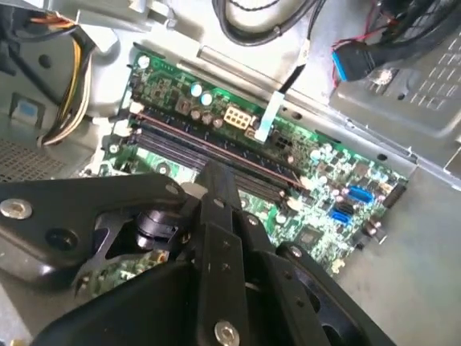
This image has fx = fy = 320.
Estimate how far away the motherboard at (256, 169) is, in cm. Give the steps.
Real span ≈ 22.9 cm
Opposite edges: (129, 114), (380, 223)
Span in the image = √((380 − 129)² + (223 − 114)²) = 274 px
Depth = focal length × real span / span in the image = 320 × 22.9 / 274 = 26.7 cm
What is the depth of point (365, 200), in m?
0.27
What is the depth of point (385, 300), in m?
0.25
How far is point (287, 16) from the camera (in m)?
0.23
